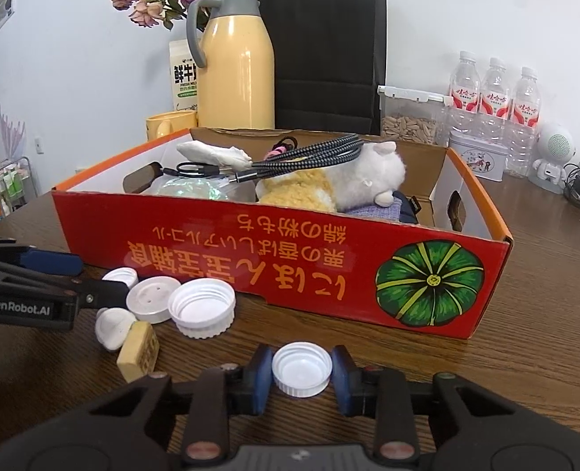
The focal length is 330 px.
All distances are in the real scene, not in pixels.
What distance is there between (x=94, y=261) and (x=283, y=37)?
0.547 meters

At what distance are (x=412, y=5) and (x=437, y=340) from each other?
0.654m

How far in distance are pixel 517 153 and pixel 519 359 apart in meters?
0.516

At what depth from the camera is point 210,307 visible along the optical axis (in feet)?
0.614

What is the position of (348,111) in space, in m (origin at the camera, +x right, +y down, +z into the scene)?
(0.104, -0.230, 0.573)

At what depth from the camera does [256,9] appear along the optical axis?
476 mm

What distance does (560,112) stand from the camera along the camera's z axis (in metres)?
0.465

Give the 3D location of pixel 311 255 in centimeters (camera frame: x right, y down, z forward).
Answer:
(1.1, 1.1, 17.7)

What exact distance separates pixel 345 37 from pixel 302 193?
0.454 m

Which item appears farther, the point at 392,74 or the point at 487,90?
the point at 392,74

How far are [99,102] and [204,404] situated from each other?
1.260 m

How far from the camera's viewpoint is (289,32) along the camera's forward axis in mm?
562

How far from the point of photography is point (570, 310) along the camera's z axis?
0.193m

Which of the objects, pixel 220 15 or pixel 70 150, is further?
pixel 70 150

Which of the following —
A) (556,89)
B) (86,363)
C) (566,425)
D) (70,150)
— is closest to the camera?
(566,425)

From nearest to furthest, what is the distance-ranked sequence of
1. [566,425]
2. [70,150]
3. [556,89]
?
[566,425] → [556,89] → [70,150]

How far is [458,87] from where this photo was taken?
0.519 m

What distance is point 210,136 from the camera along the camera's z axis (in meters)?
0.407

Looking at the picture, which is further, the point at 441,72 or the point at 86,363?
the point at 441,72

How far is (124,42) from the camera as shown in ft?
2.751

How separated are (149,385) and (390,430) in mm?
64

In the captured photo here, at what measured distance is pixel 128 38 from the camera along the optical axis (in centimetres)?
82.7

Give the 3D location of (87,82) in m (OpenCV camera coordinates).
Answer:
(-0.754, -0.600, 0.973)
